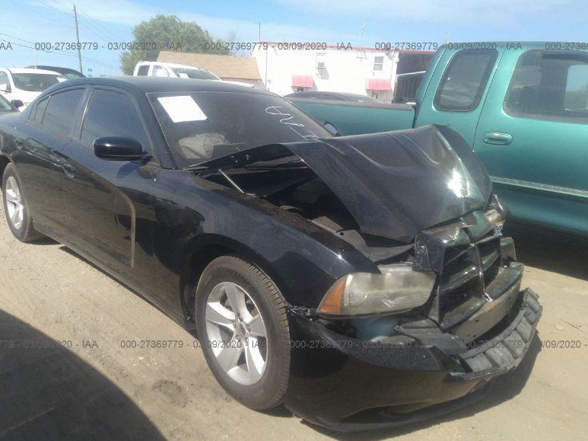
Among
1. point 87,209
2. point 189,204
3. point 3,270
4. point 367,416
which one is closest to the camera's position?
point 367,416

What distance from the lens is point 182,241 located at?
8.44 ft

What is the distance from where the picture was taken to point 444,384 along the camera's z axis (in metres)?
2.02

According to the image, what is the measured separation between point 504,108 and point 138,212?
10.5ft

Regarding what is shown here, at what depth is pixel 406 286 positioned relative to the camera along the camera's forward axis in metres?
2.10

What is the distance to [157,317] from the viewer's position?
3321 mm

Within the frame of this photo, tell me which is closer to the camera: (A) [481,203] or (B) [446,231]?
(B) [446,231]

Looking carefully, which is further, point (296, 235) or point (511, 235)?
point (511, 235)

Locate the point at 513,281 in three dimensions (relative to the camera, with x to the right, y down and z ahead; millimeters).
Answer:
(1176, 327, 2600)

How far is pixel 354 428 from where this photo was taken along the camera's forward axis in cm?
205

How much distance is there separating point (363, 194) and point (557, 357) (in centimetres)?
177

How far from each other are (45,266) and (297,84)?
1307 inches

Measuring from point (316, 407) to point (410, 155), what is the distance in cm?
147

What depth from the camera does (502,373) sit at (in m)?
2.18

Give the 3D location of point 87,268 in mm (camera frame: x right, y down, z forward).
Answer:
(-1799, 417, 4123)

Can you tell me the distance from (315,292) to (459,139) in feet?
5.75

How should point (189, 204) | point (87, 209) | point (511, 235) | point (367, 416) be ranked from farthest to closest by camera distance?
point (511, 235)
point (87, 209)
point (189, 204)
point (367, 416)

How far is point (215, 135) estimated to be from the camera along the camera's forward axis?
10.4 feet

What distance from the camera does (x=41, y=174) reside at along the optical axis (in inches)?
154

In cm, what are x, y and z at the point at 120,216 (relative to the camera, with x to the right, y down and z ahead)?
(-111, -2, 303)

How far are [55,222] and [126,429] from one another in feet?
7.21

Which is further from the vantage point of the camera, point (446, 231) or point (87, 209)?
point (87, 209)

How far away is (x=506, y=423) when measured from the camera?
7.88ft
